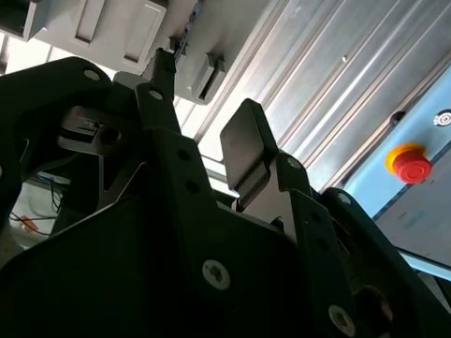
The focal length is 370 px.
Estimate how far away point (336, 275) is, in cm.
8.0
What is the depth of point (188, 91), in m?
0.343
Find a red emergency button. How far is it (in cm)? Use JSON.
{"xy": [413, 167], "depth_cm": 32.5}
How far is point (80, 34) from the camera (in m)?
0.307
